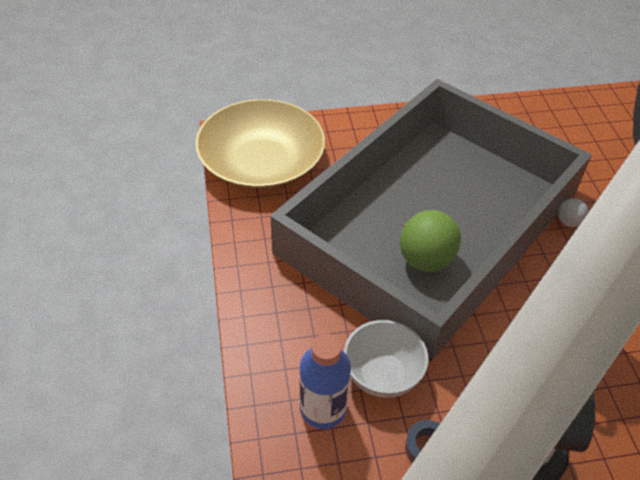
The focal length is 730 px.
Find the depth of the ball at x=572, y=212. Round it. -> Approximately 100 cm.
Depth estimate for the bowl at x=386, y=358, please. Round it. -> Approximately 87 cm.
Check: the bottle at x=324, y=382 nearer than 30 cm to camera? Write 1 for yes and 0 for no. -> 0
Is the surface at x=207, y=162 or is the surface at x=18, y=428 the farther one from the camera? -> The surface at x=18, y=428.
